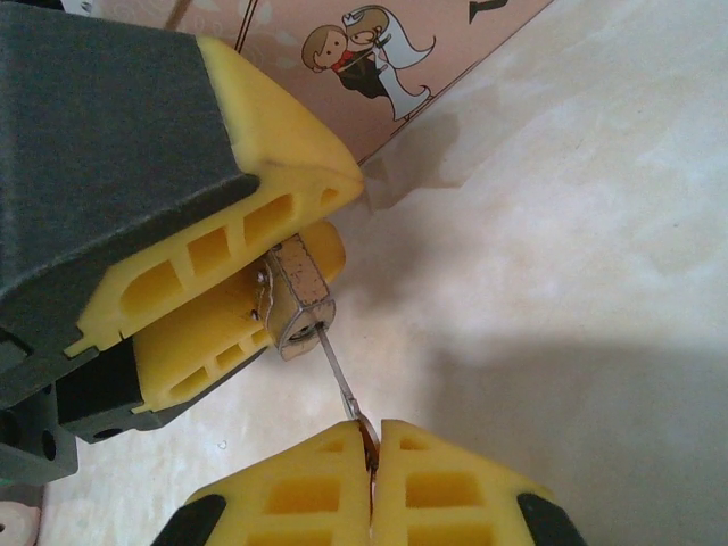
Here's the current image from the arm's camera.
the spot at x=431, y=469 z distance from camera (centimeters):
7.1
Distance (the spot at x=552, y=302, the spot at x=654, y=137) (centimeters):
3.6
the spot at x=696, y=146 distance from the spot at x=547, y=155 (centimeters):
2.9
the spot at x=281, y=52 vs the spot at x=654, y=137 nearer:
spot at x=654, y=137
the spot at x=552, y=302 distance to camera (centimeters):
9.0
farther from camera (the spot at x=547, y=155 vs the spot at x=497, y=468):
spot at x=547, y=155
